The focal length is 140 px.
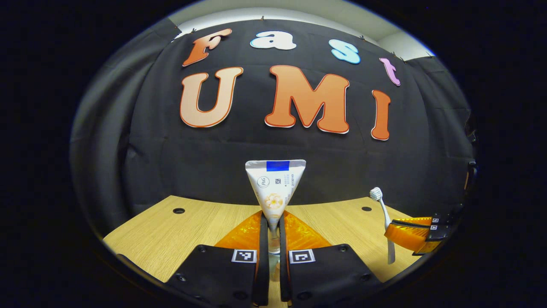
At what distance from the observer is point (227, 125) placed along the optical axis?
531 mm

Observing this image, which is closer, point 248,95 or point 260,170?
point 260,170

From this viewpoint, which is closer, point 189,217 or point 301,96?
point 189,217

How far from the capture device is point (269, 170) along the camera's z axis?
124 mm

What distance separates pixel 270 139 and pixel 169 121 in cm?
51.1

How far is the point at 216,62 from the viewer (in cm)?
47.8

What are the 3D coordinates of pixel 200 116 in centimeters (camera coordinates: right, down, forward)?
(-31.6, -20.3, 51.3)

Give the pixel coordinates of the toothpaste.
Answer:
[275, 188]

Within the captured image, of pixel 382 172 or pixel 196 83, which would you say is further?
pixel 382 172

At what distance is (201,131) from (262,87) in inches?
13.50

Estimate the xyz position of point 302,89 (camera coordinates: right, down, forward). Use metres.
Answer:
(0.132, -0.336, 0.520)

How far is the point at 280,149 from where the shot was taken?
562 millimetres

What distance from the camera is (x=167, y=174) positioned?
538 millimetres

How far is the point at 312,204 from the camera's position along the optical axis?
604 millimetres

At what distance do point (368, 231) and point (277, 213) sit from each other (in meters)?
0.464

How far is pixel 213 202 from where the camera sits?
570mm

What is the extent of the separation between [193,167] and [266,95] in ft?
1.587

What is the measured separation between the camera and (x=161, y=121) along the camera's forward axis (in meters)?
0.496

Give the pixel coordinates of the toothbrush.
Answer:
[384,218]
